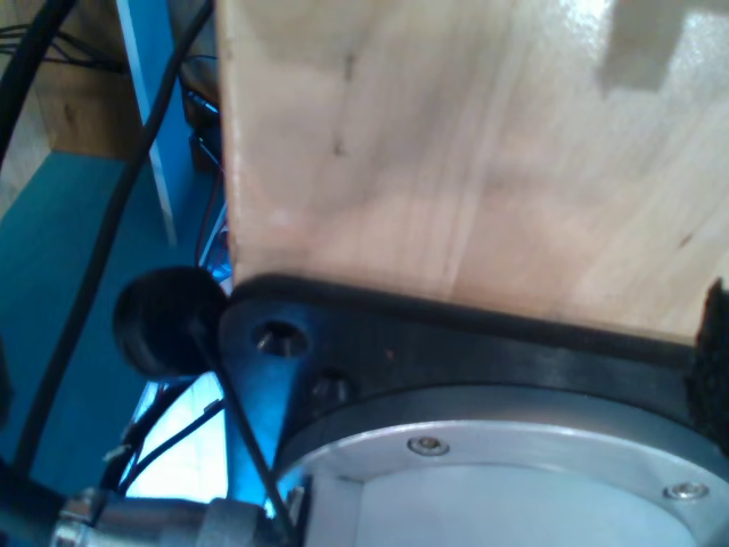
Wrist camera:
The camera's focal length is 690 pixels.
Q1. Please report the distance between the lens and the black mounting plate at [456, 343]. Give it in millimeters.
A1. 125mm.

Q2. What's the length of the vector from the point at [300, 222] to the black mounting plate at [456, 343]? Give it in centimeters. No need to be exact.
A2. 4cm.

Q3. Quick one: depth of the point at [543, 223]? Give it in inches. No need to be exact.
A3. 4in.

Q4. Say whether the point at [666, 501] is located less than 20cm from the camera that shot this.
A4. Yep.

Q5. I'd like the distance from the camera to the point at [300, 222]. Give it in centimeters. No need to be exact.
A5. 12cm.

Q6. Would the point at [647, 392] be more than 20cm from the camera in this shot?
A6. Nope.

